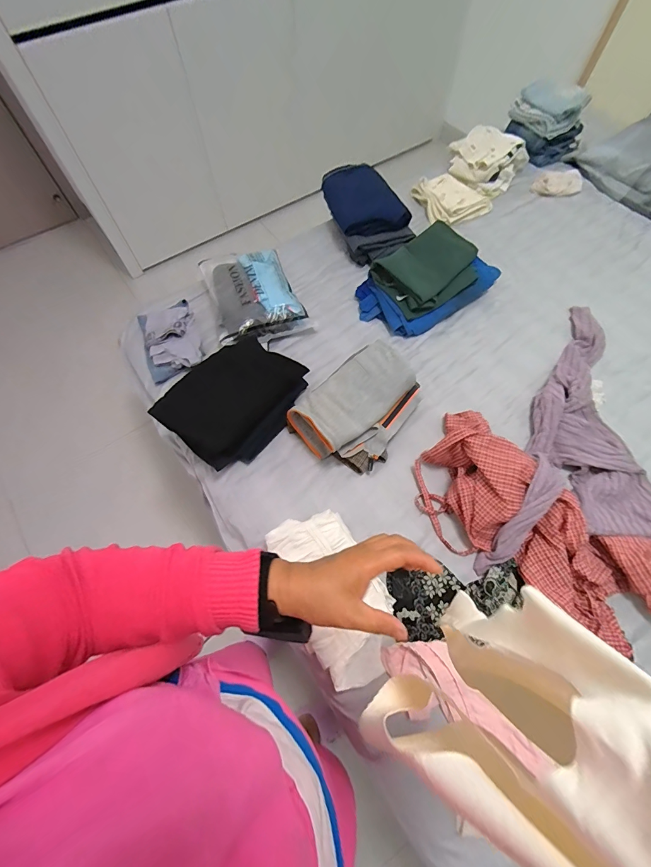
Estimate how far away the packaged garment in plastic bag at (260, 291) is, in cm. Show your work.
Opposite edges: (218, 336), (308, 316)
True size ≈ 25.2 cm
Size in pixels = √((308 − 218)² + (336 − 316)²) = 92 px
Focal length ≈ 370 px
Distance from the camera = focal length × true size / size in pixels = 370 × 25.2 / 92 = 101.3 cm
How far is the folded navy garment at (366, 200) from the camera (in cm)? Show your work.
Opposite edges: (328, 207), (407, 208)
True size ≈ 23.6 cm
Size in pixels = √((407 − 328)² + (208 − 207)²) = 79 px
Distance from the camera = focal length × true size / size in pixels = 370 × 23.6 / 79 = 110.5 cm
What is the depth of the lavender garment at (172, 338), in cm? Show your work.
Opposite edges: (168, 307), (188, 368)
True size ≈ 16.6 cm
Size in pixels = √((188 − 168)² + (368 − 307)²) = 64 px
Distance from the camera = focal length × true size / size in pixels = 370 × 16.6 / 64 = 96.0 cm
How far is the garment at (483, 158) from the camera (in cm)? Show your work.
Opposite edges: (451, 142), (513, 179)
True size ≈ 24.2 cm
Size in pixels = √((513 − 451)² + (179 − 142)²) = 72 px
Distance from the camera = focal length × true size / size in pixels = 370 × 24.2 / 72 = 124.4 cm
